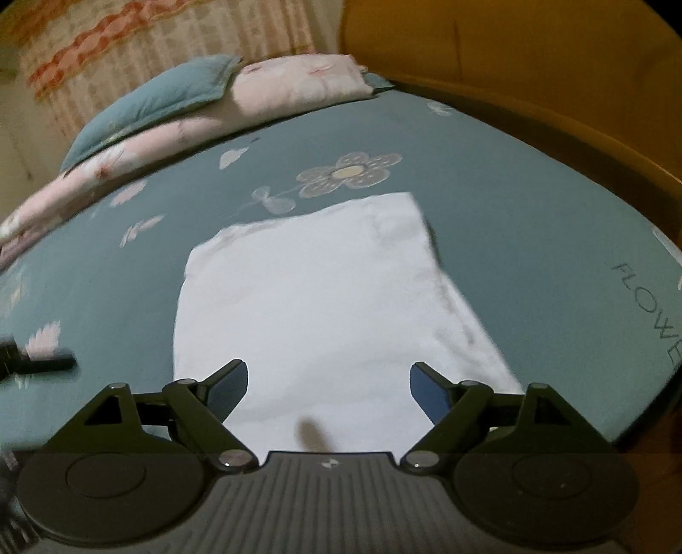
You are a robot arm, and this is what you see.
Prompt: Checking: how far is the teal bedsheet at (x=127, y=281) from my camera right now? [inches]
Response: I'd estimate 15.3 inches.

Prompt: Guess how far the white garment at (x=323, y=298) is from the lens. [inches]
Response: The depth is 8.9 inches.

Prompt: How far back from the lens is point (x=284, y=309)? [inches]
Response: 9.1 inches.

